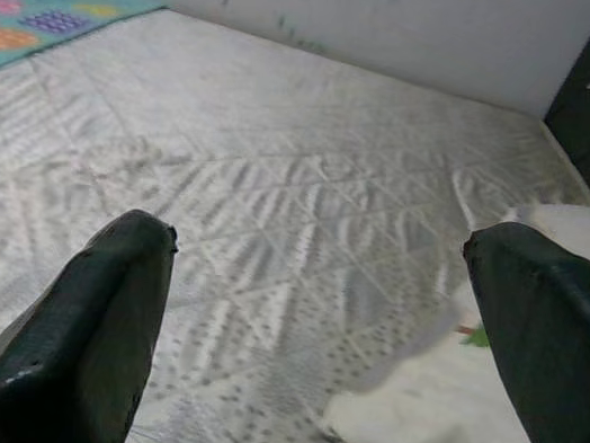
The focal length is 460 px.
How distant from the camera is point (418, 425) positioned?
0.365 meters

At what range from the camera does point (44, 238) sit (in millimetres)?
543

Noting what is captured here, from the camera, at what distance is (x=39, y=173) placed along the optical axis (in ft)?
2.101

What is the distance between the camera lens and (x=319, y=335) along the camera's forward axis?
522 millimetres

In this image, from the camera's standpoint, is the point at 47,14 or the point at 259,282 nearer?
the point at 259,282

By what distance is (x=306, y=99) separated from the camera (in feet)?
3.494

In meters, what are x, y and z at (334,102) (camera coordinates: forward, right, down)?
(1.098, 0.095, -0.283)

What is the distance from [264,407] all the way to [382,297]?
22.9 cm

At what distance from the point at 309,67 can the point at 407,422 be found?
3.498ft

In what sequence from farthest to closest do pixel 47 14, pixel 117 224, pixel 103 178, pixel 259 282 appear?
pixel 47 14 → pixel 103 178 → pixel 259 282 → pixel 117 224

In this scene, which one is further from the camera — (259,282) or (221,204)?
(221,204)

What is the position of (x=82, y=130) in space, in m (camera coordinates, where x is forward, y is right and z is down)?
(0.751, -0.348, -0.149)

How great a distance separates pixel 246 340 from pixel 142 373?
420 mm

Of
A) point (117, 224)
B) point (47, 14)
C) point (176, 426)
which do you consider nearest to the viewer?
point (117, 224)

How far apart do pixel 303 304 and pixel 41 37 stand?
0.893m

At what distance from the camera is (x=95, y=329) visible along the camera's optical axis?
6.2cm

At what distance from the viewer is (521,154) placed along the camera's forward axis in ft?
3.563

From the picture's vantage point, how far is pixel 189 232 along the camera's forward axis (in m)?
0.609

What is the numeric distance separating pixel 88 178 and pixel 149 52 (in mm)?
554

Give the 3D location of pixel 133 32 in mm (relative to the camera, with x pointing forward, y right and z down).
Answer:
(1175, -416, -486)

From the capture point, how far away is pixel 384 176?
0.859 m

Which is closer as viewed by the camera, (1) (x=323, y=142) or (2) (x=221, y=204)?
(2) (x=221, y=204)

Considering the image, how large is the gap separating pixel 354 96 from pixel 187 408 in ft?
2.992
